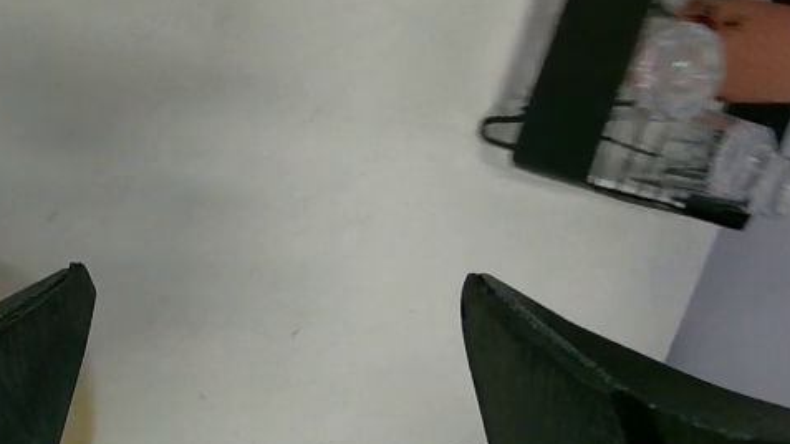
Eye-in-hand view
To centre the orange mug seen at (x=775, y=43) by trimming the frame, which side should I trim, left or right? left
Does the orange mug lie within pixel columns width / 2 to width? yes
